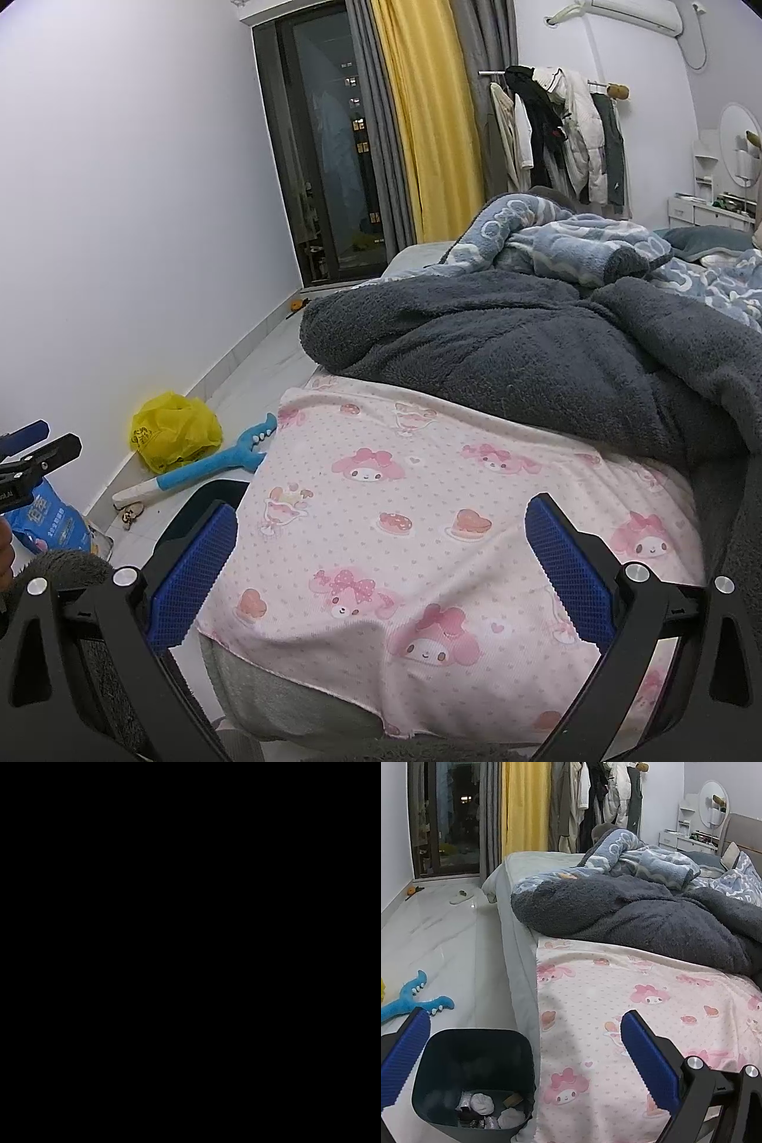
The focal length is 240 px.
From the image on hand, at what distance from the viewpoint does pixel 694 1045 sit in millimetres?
282

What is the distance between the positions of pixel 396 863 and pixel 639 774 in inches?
91.59

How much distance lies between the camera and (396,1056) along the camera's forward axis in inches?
2.60

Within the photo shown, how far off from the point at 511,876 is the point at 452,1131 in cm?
90.0

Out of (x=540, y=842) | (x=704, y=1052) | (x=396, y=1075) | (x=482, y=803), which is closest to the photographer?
(x=396, y=1075)

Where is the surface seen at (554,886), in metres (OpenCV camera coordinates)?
(-0.032, -0.127, 0.454)

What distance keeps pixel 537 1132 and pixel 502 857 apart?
6.656 ft

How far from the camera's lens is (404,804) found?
57.94 inches

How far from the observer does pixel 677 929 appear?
0.464m

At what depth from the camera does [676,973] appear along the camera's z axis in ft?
1.435

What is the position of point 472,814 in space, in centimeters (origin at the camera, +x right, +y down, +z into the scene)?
(-92.3, -138.3, 195.1)

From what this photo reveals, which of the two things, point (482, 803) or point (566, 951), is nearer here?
point (566, 951)

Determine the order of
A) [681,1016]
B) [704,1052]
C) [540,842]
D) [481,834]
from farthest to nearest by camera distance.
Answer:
[540,842]
[481,834]
[681,1016]
[704,1052]

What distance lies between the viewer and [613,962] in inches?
16.90

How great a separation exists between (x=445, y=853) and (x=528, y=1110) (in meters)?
2.418

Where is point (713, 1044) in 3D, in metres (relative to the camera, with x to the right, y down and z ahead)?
(0.212, 0.130, 0.284)

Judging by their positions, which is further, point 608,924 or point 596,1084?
point 608,924

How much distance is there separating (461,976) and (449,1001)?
0.194 meters

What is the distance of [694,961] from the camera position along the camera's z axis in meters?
0.463

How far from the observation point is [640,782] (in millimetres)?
1752

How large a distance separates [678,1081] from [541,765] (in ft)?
7.346

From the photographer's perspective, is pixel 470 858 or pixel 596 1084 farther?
pixel 470 858

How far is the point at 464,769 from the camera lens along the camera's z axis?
1661 mm
